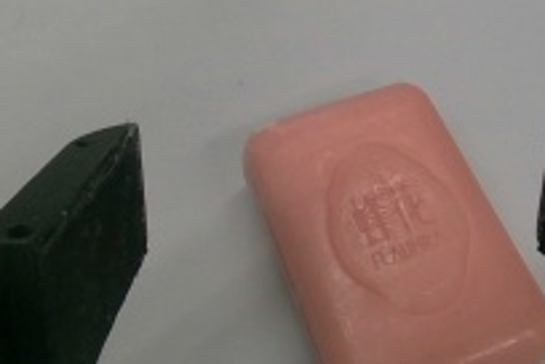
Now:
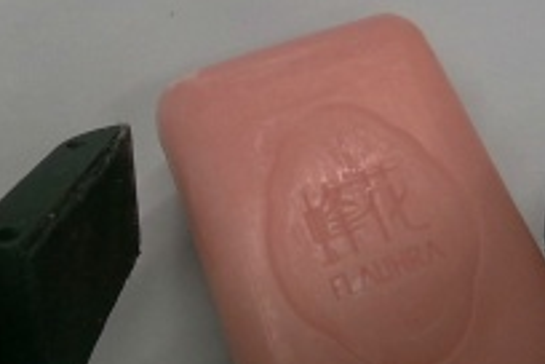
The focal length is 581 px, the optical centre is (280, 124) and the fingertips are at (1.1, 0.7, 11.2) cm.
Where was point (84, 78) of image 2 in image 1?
[184, 126]
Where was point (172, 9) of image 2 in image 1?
[239, 80]
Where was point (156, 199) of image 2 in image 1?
[238, 214]
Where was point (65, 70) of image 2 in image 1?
[170, 120]
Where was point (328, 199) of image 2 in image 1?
[368, 204]
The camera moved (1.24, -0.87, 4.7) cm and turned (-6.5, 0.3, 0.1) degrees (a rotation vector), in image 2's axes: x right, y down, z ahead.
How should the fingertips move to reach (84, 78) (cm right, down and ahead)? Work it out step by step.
In image 1: (184, 126)
Lens distortion: small
Corrected for the turn = (184, 126) rotated by (6.5, -0.3, -0.1) degrees = (180, 60)
Parallax in x = 180 - 84 = 96 px
Pixels from centre = 180 - 280 = -100 px
Depth = (focal length × move right - pixels from centre × move ahead) / parallax = (581 × 1.24 - (-100) × 4.7) / 96 = (720.44 - (-470)) / 96 = 1190.44 / 96 = 12.4 cm
Right of the camera = (x - centre x) × depth / focal length = (84 - 280) × 12.4 / 581 = -4.2 cm
Down from the camera = (y - centre y) × depth / focal length = (78 - 124) × 12.4 / 581 = -1.0 cm
Offset = (right, down, depth) - fingertips = (-4.2, -1.0, 12.4) - (1.1, 0.7, 11.2) = (-5.3, -1.7, 1.2) cm
Between the fingers? no
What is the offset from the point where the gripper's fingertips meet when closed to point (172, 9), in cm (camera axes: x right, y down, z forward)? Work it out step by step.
In image 1: (239, 80)
Lens distortion: small
Corrected for the turn = (239, 80) rotated by (6.5, -0.3, -0.1) degrees = (235, 13)
Parallax in x = 235 - 172 = 63 px
Pixels from centre = 235 - 280 = -45 px
Depth = (focal length × move right - pixels from centre × move ahead) / parallax = (581 × 1.24 - (-45) × 4.7) / 63 = (720.44 - (-211.5)) / 63 = 931.94 / 63 = 14.8 cm
Right of the camera = (x - centre x) × depth / focal length = (172 - 280) × 14.8 / 581 = -2.8 cm
Down from the camera = (y - centre y) × depth / focal length = (9 - 124) × 14.8 / 581 = -2.9 cm
Offset = (right, down, depth) - fingertips = (-2.8, -2.9, 14.8) - (1.1, 0.7, 11.2) = (-3.9, -3.6, 3.6) cm
Between the fingers? no
